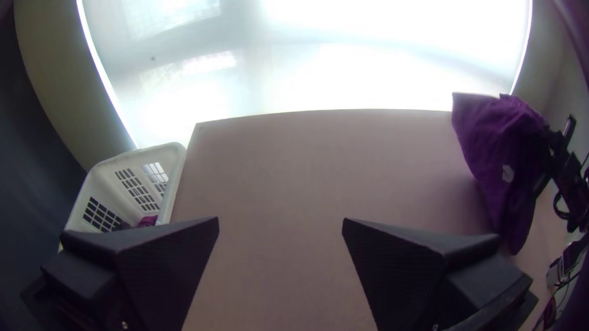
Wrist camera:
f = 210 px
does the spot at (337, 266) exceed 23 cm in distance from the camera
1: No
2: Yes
2
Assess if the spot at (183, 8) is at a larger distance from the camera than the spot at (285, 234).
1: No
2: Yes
2
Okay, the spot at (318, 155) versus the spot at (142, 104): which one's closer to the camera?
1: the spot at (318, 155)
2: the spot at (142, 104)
1
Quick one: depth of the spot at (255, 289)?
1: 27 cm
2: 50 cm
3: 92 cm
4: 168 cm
1
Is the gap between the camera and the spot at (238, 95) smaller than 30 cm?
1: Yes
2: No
2
